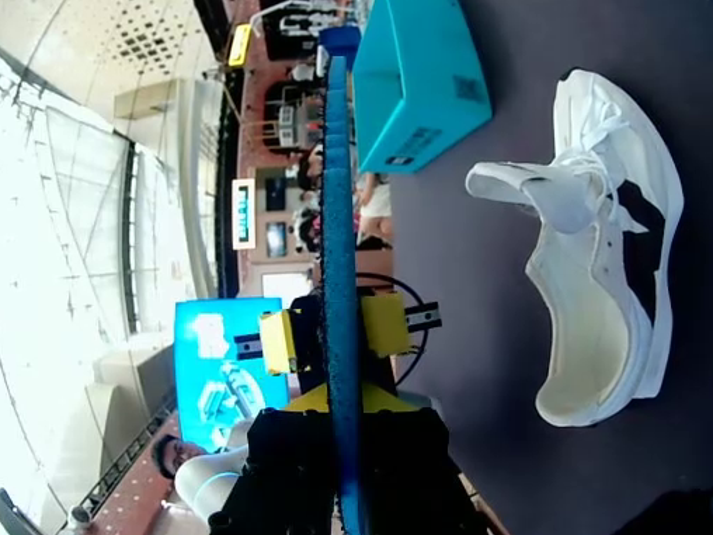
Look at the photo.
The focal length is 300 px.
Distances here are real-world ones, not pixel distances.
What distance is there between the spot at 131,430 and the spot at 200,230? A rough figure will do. 4.2 metres.
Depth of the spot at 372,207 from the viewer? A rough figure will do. 2.1 metres.
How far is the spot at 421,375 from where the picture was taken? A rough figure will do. 0.7 metres.
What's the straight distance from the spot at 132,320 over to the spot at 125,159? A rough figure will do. 3.3 metres.
